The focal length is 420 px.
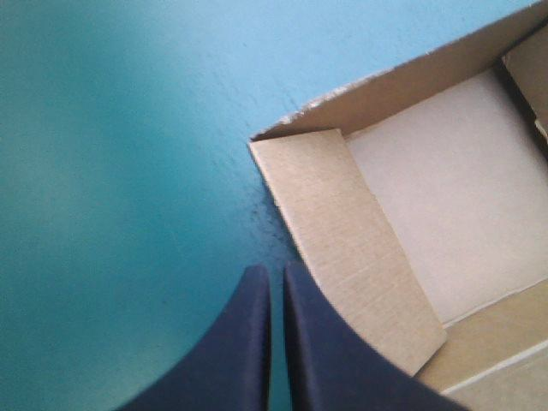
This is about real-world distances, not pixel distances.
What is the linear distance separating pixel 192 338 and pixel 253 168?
0.16 metres

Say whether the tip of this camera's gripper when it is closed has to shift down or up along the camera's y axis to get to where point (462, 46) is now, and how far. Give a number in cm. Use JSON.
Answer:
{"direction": "up", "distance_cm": 11.5}

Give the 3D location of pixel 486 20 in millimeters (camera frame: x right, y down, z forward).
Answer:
(198, -151, 392)

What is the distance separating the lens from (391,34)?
1.296ft

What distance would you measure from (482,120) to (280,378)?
27.9cm

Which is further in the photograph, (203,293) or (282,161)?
(203,293)

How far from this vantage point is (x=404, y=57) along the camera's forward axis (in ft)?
1.28

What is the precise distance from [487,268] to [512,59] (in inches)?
6.62

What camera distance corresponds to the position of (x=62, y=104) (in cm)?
40.8

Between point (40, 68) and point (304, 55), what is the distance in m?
0.26

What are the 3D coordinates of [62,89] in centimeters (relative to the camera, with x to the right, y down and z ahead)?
(-20.0, -9.2, 41.1)

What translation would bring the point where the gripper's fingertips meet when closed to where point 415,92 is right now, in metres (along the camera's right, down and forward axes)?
(0.108, -0.102, 0.202)

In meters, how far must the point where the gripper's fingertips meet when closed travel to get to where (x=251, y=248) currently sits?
0.26

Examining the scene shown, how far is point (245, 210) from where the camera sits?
14.93 inches

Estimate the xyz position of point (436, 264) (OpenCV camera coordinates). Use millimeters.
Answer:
(136, 66, 351)

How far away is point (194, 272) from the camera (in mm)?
374

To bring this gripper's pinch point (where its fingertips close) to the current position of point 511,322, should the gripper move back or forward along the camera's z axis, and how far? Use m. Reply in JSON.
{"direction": "forward", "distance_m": 0.165}

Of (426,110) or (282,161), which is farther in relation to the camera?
(426,110)

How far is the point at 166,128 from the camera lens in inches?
15.63

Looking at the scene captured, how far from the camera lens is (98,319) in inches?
14.69

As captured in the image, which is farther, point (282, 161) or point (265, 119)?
point (265, 119)

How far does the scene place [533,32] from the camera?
1.003 ft

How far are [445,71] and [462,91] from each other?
8.3cm

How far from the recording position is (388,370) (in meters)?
0.07

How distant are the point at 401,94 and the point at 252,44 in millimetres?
162
